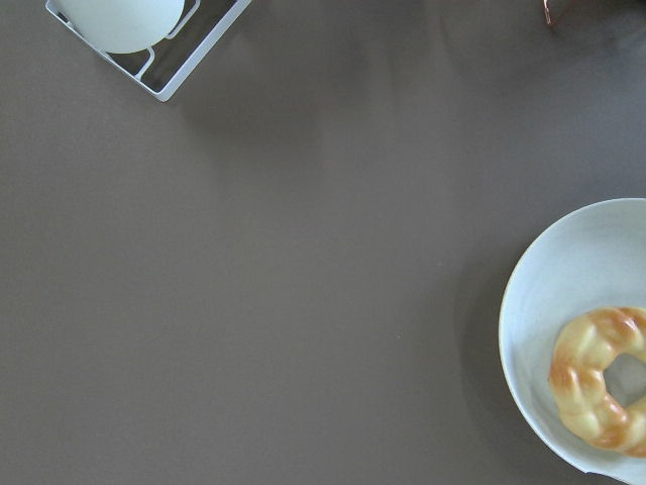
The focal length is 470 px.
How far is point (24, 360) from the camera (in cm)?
36.7
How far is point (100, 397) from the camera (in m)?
0.361
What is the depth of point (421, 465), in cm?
34.6
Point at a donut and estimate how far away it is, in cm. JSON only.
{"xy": [607, 332], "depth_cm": 32.7}
